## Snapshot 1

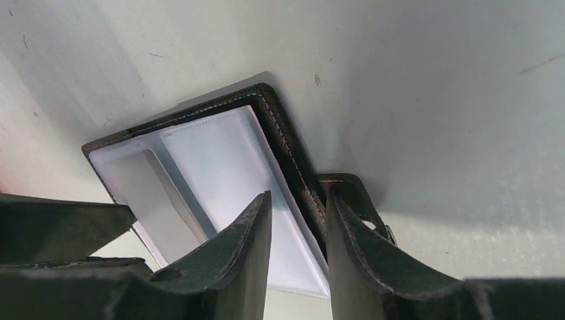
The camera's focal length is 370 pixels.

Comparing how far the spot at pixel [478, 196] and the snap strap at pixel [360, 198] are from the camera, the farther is the snap strap at pixel [360, 198].
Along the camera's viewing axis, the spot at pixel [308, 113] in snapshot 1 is 13.4 cm out.
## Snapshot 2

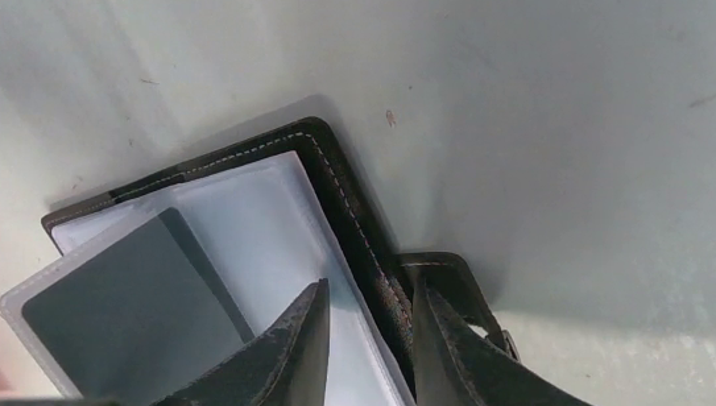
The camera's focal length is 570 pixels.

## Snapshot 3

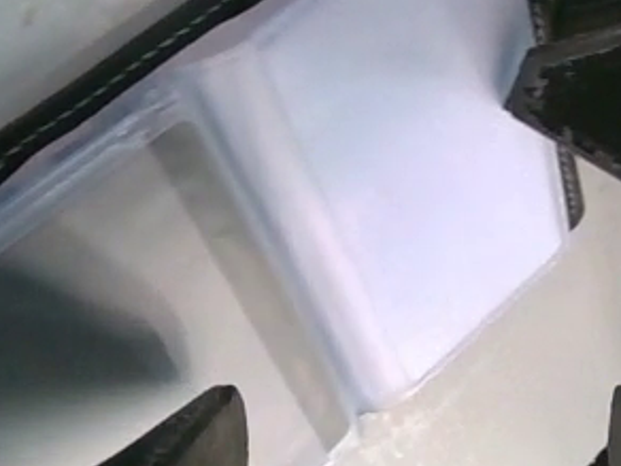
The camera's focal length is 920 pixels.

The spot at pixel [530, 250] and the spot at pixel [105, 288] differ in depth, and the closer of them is the spot at pixel [105, 288].
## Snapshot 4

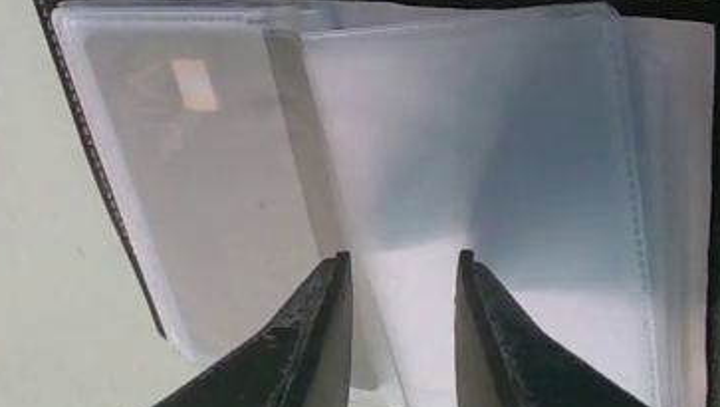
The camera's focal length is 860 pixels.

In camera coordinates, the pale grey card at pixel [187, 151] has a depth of 18.5 cm.
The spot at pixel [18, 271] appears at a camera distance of 28.6 cm.
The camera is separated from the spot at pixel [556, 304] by 15.2 cm.
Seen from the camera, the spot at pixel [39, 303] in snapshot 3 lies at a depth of 13.8 cm.
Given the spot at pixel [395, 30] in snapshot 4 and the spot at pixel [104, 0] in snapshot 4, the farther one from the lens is the spot at pixel [104, 0] in snapshot 4.
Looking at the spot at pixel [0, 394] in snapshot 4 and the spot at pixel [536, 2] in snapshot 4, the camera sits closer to the spot at pixel [536, 2] in snapshot 4.
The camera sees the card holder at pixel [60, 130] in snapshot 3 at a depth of 13.2 cm.
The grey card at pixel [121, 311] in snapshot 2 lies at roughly 15.8 cm from the camera.
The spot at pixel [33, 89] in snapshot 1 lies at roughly 23.5 cm from the camera.
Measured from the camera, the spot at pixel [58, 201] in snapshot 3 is 13.3 cm away.
